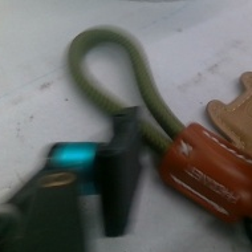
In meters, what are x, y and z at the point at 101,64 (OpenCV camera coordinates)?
(-0.010, -0.028, 0.135)

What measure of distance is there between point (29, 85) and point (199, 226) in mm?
88

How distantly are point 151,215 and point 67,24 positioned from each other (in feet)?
0.326

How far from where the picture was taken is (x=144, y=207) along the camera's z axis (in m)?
0.103

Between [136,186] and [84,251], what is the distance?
0.048 metres

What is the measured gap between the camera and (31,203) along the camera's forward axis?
0.213ft

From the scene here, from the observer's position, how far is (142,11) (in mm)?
153

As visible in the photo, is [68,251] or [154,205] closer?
[68,251]

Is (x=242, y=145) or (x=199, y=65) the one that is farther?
(x=199, y=65)

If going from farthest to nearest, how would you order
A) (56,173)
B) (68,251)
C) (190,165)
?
(190,165)
(56,173)
(68,251)

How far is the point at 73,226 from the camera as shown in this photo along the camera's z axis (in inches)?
2.21

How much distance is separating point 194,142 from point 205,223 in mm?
30

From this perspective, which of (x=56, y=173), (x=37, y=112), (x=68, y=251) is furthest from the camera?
(x=37, y=112)

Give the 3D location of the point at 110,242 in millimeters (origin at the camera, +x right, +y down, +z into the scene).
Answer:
(-5, 39, 98)

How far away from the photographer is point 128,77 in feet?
0.430

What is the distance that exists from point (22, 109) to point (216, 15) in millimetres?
110

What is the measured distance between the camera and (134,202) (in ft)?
0.332

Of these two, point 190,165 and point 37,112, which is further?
point 37,112

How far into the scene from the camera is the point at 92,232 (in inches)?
3.76

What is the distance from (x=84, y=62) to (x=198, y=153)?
0.226 ft

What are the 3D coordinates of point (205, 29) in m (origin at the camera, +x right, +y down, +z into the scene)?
(0.042, -0.051, 0.148)

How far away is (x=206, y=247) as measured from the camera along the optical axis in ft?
0.315

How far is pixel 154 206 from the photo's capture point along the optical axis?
103 millimetres
